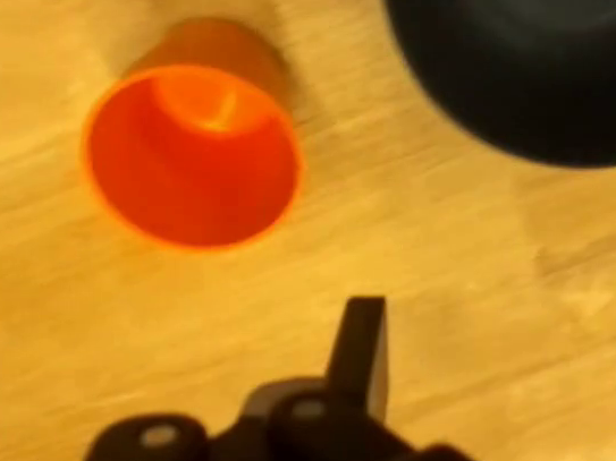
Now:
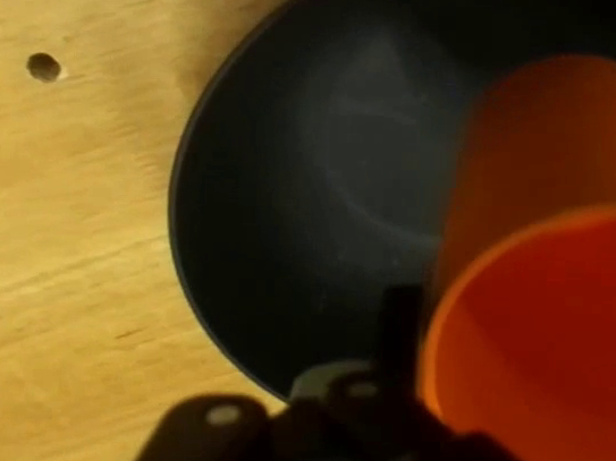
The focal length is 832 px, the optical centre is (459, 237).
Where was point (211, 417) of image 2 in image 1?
on the gripper
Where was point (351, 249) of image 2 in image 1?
[488, 30]
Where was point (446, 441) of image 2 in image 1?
on the gripper
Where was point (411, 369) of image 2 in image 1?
on the gripper
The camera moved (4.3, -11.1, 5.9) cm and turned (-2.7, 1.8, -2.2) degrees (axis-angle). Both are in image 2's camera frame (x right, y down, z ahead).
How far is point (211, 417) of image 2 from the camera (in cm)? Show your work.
In image 1: it moves with the camera, so can't triangulate
Estimated depth ~ 11.0 cm
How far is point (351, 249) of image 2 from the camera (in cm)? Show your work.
In image 1: (488, 30)
Lens distortion: small
With the camera's turn undone = (488, 30) rotated by (2.7, -1.8, 2.2) degrees = (471, -11)
Shift in y = -11 - 249 = -260 px
Pixels from centre = -11 - 237 = -248 px
Depth = (focal length * move down - pixels from centre * move ahead) / shift = (832 * (-11.1) - (-248) * 5.9) / (-260) = (-9235.2 - (-1463.2)) / (-260) = -7772 / (-260) = 29.9 cm
